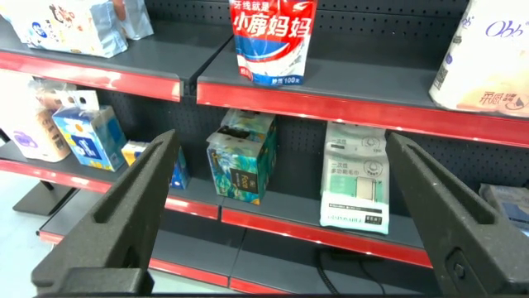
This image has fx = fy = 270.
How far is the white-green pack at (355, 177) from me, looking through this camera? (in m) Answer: Depth: 0.702 m.
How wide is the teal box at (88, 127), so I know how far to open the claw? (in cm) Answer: It's about 14.5 cm across.
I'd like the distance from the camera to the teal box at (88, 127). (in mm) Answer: Maybe 698 mm.
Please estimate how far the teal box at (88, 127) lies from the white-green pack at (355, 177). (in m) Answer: Best guess: 0.701 m.
